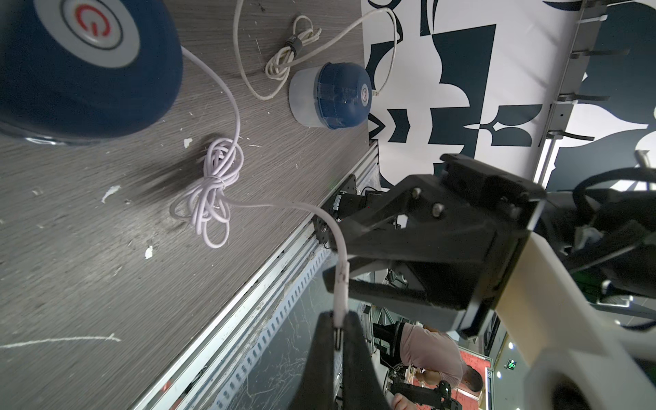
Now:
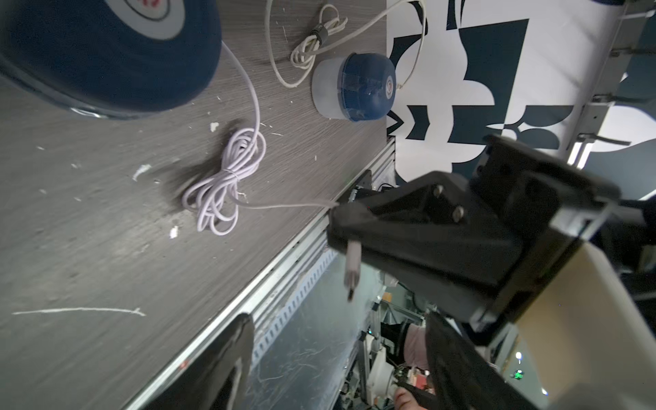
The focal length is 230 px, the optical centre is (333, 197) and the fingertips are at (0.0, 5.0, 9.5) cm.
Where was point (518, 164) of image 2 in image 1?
[470, 179]
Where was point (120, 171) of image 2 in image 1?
[87, 194]
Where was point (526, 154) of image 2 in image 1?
[476, 170]
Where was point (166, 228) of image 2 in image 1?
[141, 249]
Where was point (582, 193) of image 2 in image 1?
[520, 197]
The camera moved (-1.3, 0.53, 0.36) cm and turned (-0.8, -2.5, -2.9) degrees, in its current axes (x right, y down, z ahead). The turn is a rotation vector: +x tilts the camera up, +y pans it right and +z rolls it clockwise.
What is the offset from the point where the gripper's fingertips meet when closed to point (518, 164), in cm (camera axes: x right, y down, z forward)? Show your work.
In image 1: (470, 179)
Lens distortion: small
Corrected for the turn = (470, 179) rotated by (0.8, 2.5, 2.9) degrees = (485, 183)
Disparity in x = 485 − 518 = -33 px
Pixels from centre = 485 − 333 = 152 px
Depth = (focal length × move right − pixels from centre × move ahead) / disparity = (230 × (-1.3) − 152 × 0.36) / (-33) = (-299 − 54.72) / (-33) = -353.72 / (-33) = 10.7 cm
Right of the camera = (x − centre x) × depth / focal length = (518 − 333) × 10.7 / 230 = 8.6 cm
Down from the camera = (y − centre y) × depth / focal length = (164 − 197) × 10.7 / 230 = -1.5 cm
From the fingertips = (right, down, depth) − fingertips = (8.6, -1.5, 10.7) − (0.0, 5.0, 9.5) = (8.6, -6.5, 1.2) cm
Would closing now pinch that exact spot? no
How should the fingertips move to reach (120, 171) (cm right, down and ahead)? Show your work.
In image 1: (87, 194)
Lens distortion: small
Corrected for the turn = (87, 194) rotated by (0.8, 2.5, 2.9) degrees = (108, 179)
Disparity in x = 108 − 120 = -12 px
Pixels from centre = 108 − 333 = -225 px
Depth = (focal length × move right − pixels from centre × move ahead) / disparity = (230 × (-1.3) − (-225) × 0.36) / (-12) = (-299 − (-81)) / (-12) = -218 / (-12) = 18.2 cm
Right of the camera ≈ -17.0 cm
Down from the camera ≈ -1.9 cm
From the fingertips = (right, down, depth) − fingertips = (-17.0, -1.9, 18.2) − (0.0, 5.0, 9.5) = (-17.0, -6.9, 8.7) cm
Would closing now pinch that exact spot? no
